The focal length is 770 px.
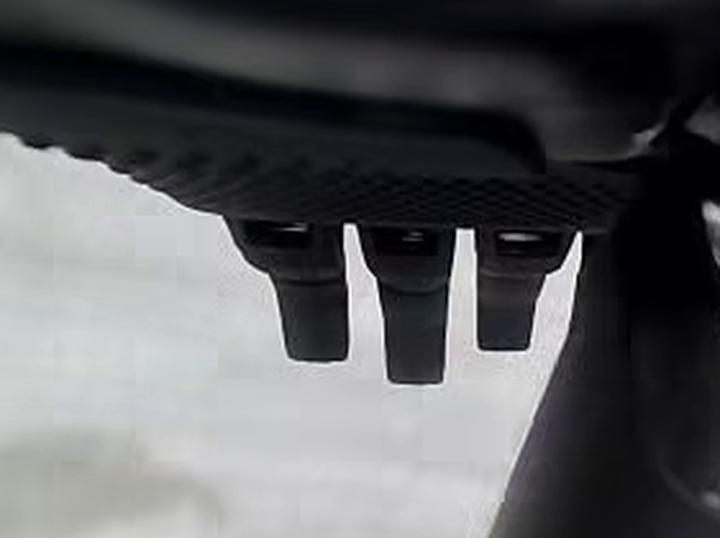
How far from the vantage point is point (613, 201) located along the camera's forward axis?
0.259 feet

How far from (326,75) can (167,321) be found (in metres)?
0.600

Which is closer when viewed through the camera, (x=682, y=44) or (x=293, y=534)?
(x=682, y=44)

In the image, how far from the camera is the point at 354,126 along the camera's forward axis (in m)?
0.069

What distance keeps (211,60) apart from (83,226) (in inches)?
24.36

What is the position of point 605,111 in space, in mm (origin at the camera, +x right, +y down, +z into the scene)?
(20, -13, 63)

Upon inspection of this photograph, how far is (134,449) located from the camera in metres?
0.607

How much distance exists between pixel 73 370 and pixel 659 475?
0.599 meters

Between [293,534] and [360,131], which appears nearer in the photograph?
[360,131]

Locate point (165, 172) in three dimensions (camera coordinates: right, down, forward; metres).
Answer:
(-0.019, -0.009, 0.084)

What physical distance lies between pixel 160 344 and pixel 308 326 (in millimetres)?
494

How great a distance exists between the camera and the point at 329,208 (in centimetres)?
9.2

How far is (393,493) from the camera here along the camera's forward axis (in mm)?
638

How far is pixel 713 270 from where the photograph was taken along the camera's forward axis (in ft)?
0.218

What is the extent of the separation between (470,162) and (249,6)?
0.077 feet

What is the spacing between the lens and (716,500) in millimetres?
66

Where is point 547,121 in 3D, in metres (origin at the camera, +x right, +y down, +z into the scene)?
(0.016, -0.012, 0.065)

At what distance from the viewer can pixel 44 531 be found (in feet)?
1.886

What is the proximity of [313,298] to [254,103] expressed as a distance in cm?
8.8

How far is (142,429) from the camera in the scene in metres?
0.613
